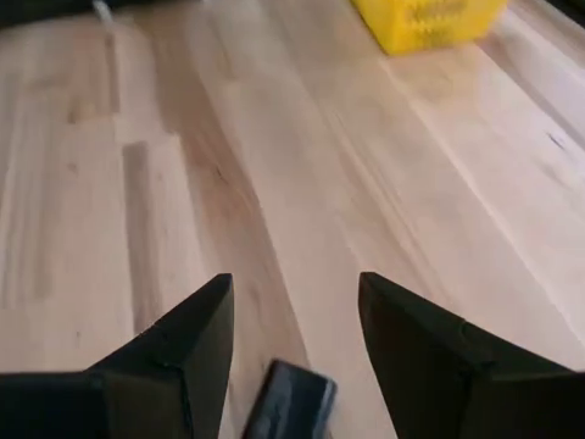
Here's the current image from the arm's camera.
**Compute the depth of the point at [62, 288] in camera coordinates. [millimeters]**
233 millimeters

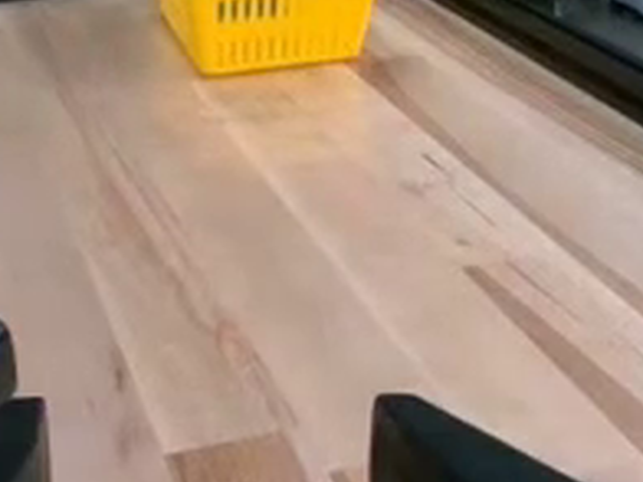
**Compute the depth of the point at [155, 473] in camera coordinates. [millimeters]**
313 millimeters

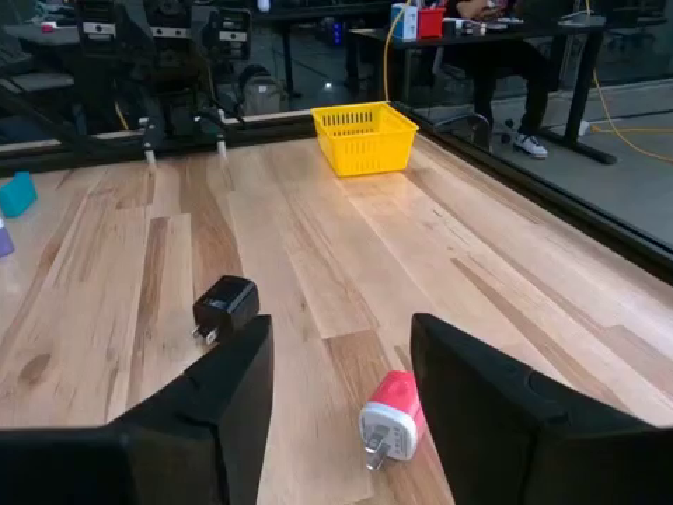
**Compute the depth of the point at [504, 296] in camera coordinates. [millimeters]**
363 millimeters

